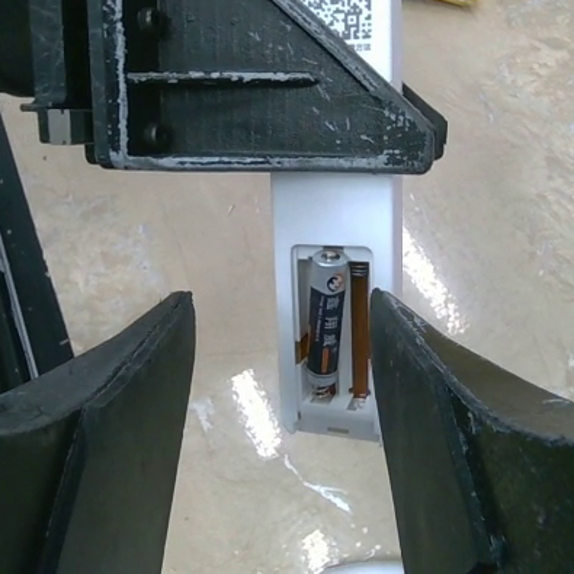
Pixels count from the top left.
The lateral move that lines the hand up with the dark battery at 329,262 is 1.4 cm right.
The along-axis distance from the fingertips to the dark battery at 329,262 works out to 1.4 cm.
